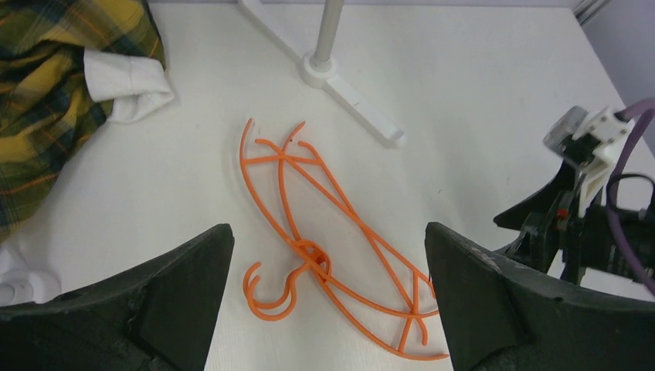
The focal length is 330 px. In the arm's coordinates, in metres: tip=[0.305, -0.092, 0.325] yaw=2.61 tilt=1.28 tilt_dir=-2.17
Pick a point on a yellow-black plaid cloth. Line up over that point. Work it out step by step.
Yellow-black plaid cloth: at (51, 115)
Where the gripper would land: (285, 291)
Offset right in the picture ~ -0.293 m
Offset up in the picture ~ 0.196 m
Picture right, in the arm's axes = (cos(yaw), sin(yaw)) = (cos(2.61), sin(2.61)) = (-0.862, 0.507)
Picture up, in the arm's axes = (-sin(yaw), cos(yaw)) = (-0.507, -0.862)
Move = offset right * picture right + offset up * picture up = -0.293 * (-0.862, 0.507) + 0.196 * (-0.507, -0.862) = (0.153, -0.318) m
Goal = tip + move = (0.305, -0.092) + (0.153, -0.318) = (0.458, -0.410) m
Distance to move = sqrt(0.153**2 + (-0.318)**2) = 0.353 m
Lined up before moving (within 0.02 m)? 0.353 >= 0.02, so no
